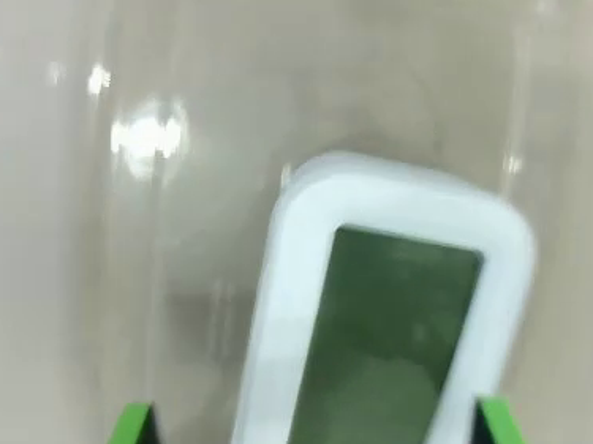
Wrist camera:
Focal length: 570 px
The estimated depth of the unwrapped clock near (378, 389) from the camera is 155 mm.
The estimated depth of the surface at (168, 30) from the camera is 179 mm.
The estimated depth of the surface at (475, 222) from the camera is 142 mm.
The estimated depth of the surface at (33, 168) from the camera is 191 mm.
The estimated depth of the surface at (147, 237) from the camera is 197 mm.
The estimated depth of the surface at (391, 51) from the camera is 179 mm.
